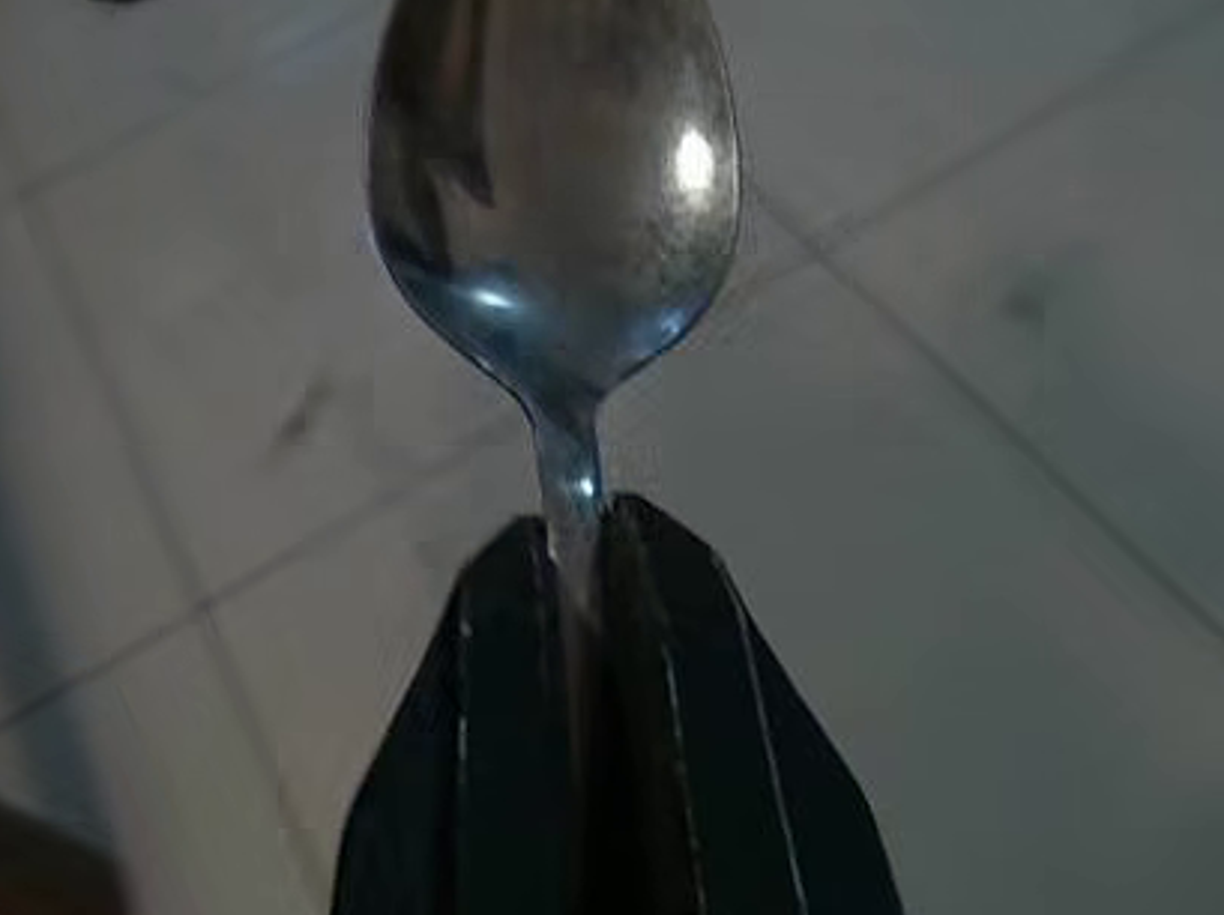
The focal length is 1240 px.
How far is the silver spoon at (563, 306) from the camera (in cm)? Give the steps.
Actual size ≈ 3.0 cm
Endpoints: (414, 306), (707, 306)
Size in the image = 707 − 414 = 293 px
Distance from the camera = focal length × actual size ÷ size in the image = 1240 × 3.0 ÷ 293 = 12.7 cm
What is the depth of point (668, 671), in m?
0.080
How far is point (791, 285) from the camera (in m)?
0.952
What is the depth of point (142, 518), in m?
0.987
